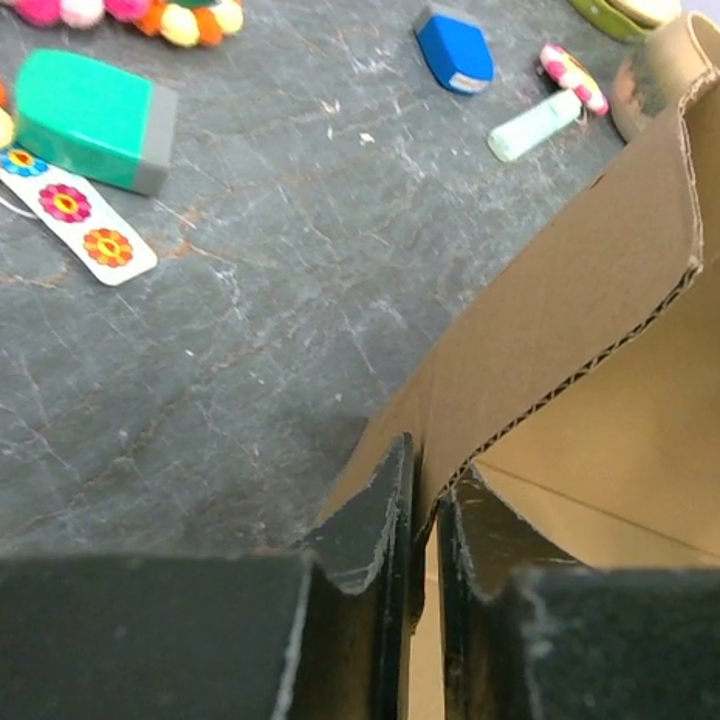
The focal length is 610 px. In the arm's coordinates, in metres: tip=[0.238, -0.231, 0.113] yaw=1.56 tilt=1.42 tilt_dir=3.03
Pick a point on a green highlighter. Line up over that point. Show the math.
Green highlighter: at (96, 120)
Spot straight below the gripper: (275, 536)
Error right in the picture ≈ -0.097 m
Error up in the picture ≈ 0.131 m
Picture right, in the arm's axes = (cos(yaw), sin(yaw)) = (cos(1.56), sin(1.56)) = (0.011, 1.000)
Picture up, in the arm's axes = (-sin(yaw), cos(yaw)) = (-1.000, 0.011)
Move = error right × picture right + error up × picture up = -0.097 × (0.011, 1.000) + 0.131 × (-1.000, 0.011) = (-0.132, -0.096) m
Target = tip + move = (0.238, -0.231) + (-0.132, -0.096) = (0.106, -0.327) m
Length of the move = √((-0.132)² + (-0.096)²) = 0.163 m
Already lined up (within 0.02 m)? 0.163 ≥ 0.02, so no
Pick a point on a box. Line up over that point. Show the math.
Box: at (682, 383)
Spot straight below the gripper: (275, 536)
Error right in the picture ≈ 0.127 m
Error up in the picture ≈ 0.059 m
Picture right, in the arm's axes = (cos(yaw), sin(yaw)) = (cos(1.56), sin(1.56)) = (0.011, 1.000)
Picture up, in the arm's axes = (-sin(yaw), cos(yaw)) = (-1.000, 0.011)
Move = error right × picture right + error up × picture up = 0.127 × (0.011, 1.000) + 0.059 × (-1.000, 0.011) = (-0.058, 0.128) m
Target = tip + move = (0.238, -0.231) + (-0.058, 0.128) = (0.180, -0.103) m
Length of the move = √((-0.058)² + 0.128²) = 0.141 m
Already lined up (within 0.02 m)? 0.141 ≥ 0.02, so no
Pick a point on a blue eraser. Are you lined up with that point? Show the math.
Blue eraser: at (451, 39)
Spot straight below the gripper: (275, 536)
Error right in the picture ≈ 0.061 m
Error up in the picture ≈ 0.311 m
Picture right, in the arm's axes = (cos(yaw), sin(yaw)) = (cos(1.56), sin(1.56)) = (0.011, 1.000)
Picture up, in the arm's axes = (-sin(yaw), cos(yaw)) = (-1.000, 0.011)
Move = error right × picture right + error up × picture up = 0.061 × (0.011, 1.000) + 0.311 × (-1.000, 0.011) = (-0.310, 0.064) m
Target = tip + move = (0.238, -0.231) + (-0.310, 0.064) = (-0.072, -0.167) m
Length of the move = √((-0.310)² + 0.064²) = 0.317 m
Lined up (within 0.02 m)? 0.317 ≥ 0.02, so no
